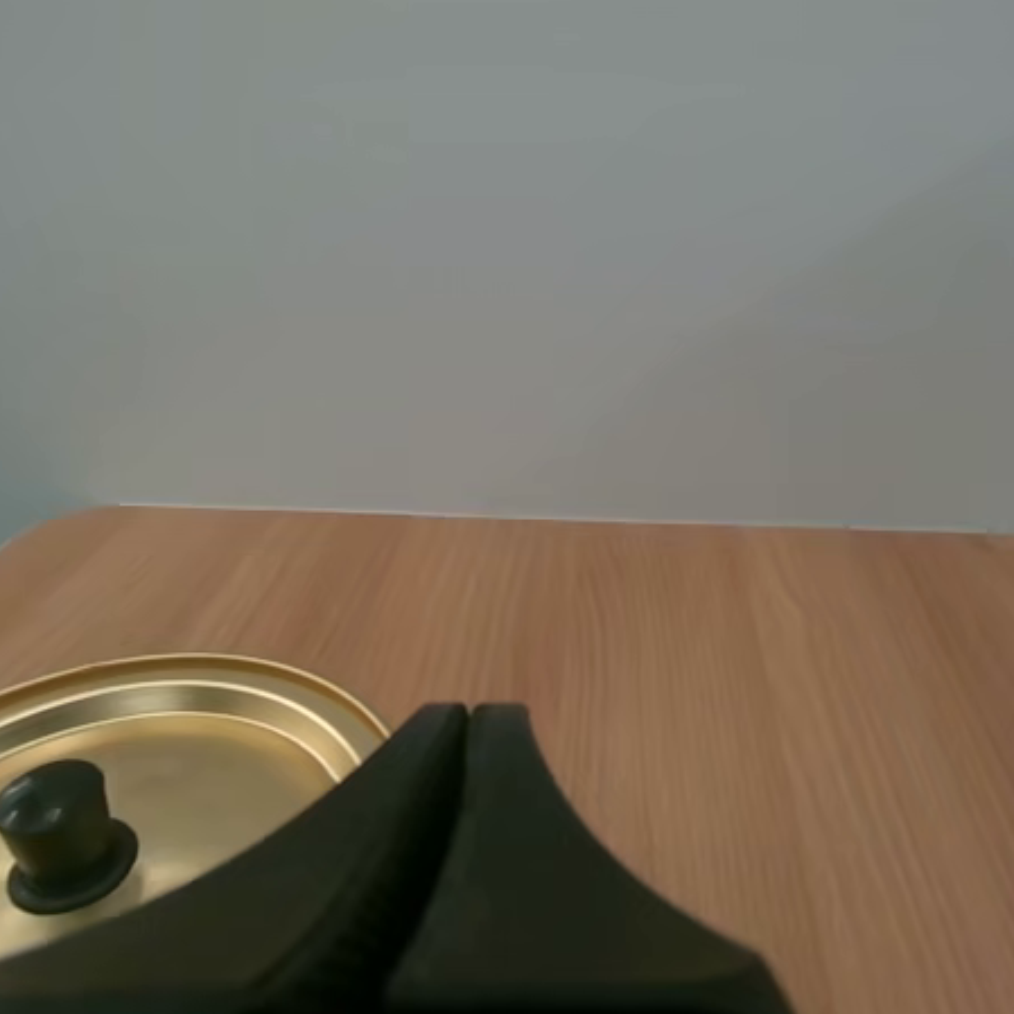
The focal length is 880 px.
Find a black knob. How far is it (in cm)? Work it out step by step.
Location: (73, 852)
Opposite edges: (25, 773), (90, 902)
Apparent span = sqrt((90 - 25)^2 + (902 - 773)^2) = 144 px
True span ≈ 3.3 cm
Depth = focal length * true span / apparent span = 880 * 3.3 / 144 = 20.2 cm
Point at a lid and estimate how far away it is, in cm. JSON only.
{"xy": [208, 750], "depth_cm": 25.9}
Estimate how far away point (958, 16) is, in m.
0.38
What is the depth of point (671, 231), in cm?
43.4
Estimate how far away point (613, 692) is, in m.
0.38
